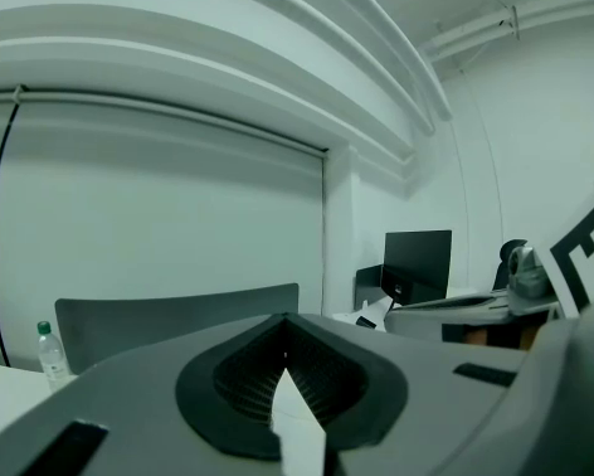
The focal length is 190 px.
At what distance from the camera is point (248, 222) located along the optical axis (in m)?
0.896

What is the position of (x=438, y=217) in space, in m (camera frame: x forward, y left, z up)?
(1.508, -1.272, 0.165)

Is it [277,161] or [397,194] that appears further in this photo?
[397,194]

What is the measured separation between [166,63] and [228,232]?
0.753 meters

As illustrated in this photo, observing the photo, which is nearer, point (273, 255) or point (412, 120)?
point (273, 255)

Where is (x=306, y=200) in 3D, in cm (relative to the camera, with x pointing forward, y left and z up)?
(113.3, -5.9, 22.4)

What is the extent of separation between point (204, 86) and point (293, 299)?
0.937 meters

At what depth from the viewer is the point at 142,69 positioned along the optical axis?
0.408 metres

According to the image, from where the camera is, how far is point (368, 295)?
110.5 cm

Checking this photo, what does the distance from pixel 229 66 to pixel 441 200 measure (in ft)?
6.131

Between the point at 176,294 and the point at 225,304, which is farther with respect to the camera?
the point at 176,294

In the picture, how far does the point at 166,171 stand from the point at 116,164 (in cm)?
21.0

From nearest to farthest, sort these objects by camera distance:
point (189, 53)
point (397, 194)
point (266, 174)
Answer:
point (189, 53) → point (266, 174) → point (397, 194)

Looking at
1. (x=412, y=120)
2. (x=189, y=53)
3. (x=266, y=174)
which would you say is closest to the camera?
(x=189, y=53)

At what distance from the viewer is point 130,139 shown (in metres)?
0.543

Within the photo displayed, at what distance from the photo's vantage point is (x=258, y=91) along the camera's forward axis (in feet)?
2.282

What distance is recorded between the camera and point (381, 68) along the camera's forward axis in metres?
0.709

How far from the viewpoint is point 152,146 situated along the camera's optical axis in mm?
606

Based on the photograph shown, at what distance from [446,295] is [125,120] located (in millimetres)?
1433

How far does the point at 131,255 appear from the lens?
577 mm

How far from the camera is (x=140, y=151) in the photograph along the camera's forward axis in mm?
575

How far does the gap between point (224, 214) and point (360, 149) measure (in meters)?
0.985

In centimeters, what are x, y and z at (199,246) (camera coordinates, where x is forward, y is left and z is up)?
(74.8, 41.3, -4.0)
